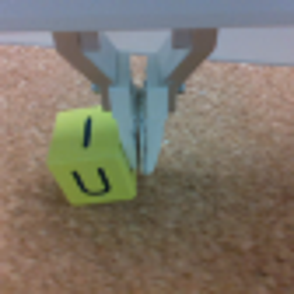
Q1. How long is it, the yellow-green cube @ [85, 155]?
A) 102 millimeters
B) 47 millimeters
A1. B) 47 millimeters

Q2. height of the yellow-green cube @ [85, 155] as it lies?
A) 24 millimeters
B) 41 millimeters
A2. B) 41 millimeters

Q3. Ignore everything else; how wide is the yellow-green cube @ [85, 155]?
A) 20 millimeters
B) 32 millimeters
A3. B) 32 millimeters

